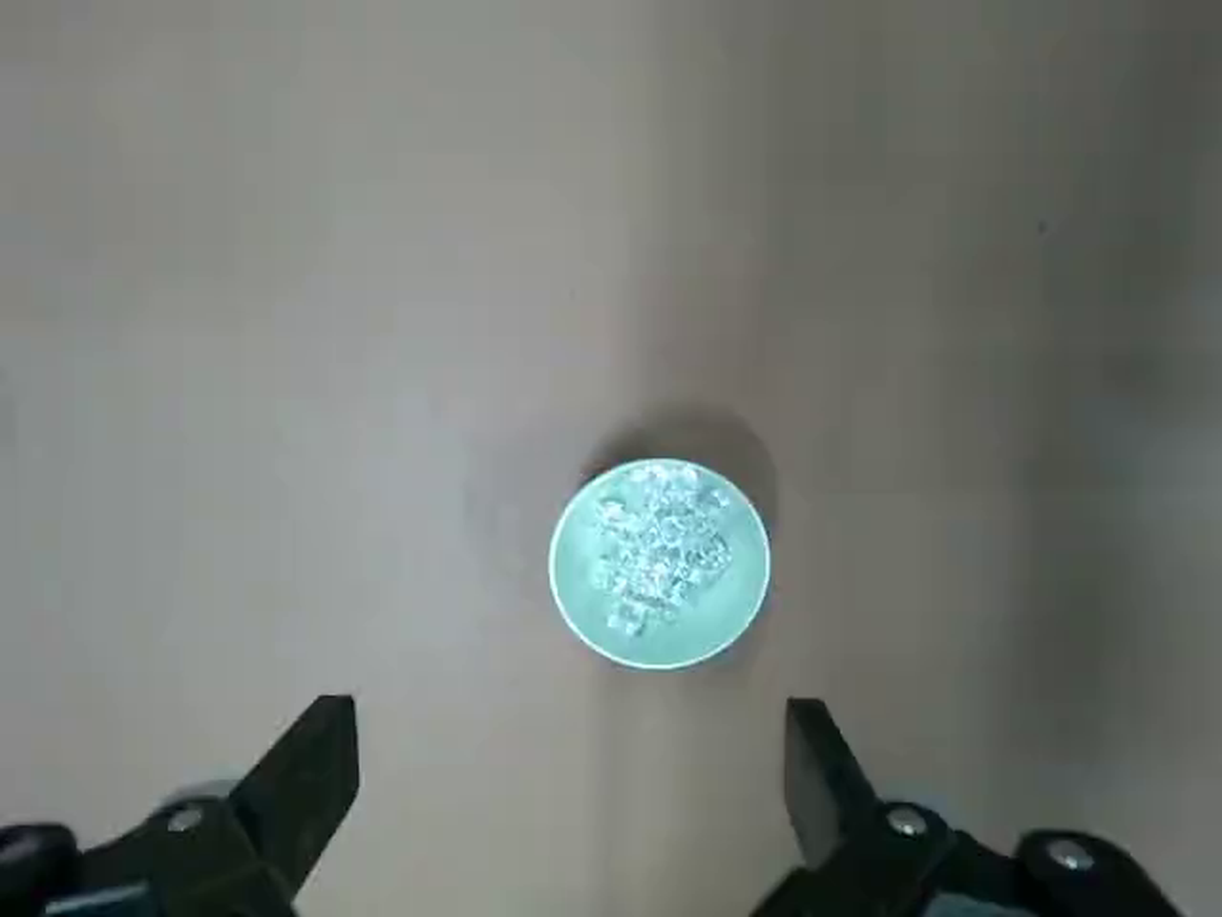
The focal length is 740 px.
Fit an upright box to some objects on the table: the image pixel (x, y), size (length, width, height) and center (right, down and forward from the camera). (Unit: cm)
- light green bowl: [722, 614], [13.4, 13.0, 4.1], [3.0, 6.5, 47.9] cm

